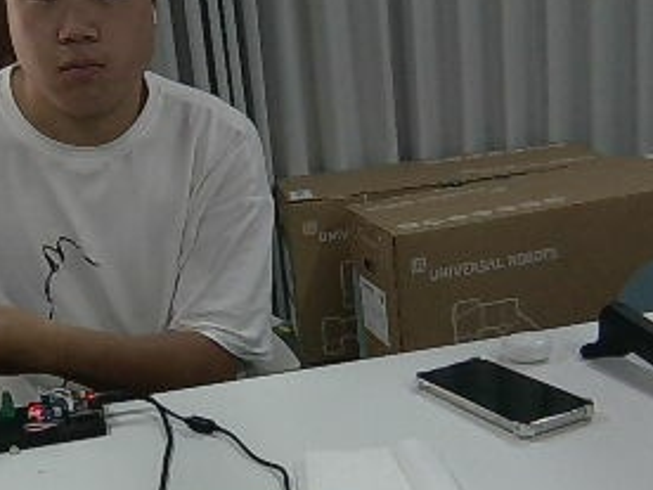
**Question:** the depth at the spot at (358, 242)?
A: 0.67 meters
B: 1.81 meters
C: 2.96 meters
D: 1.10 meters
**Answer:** C

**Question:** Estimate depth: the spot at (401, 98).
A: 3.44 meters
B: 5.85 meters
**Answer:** A

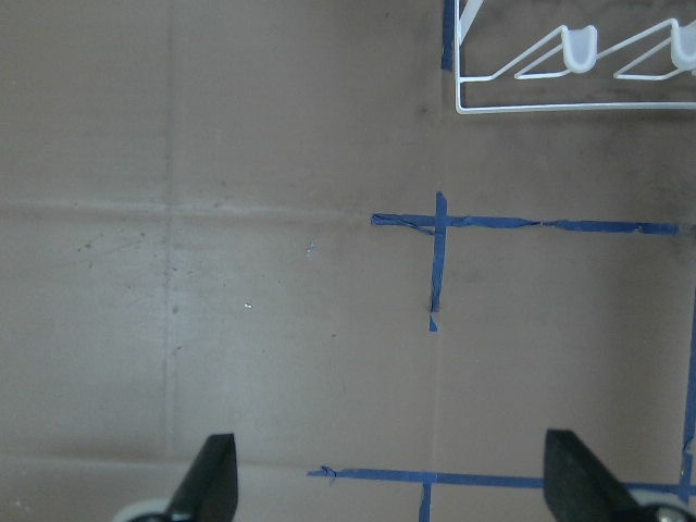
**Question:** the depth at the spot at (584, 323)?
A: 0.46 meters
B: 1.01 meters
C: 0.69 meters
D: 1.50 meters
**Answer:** A

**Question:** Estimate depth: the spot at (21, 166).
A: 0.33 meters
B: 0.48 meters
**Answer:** B

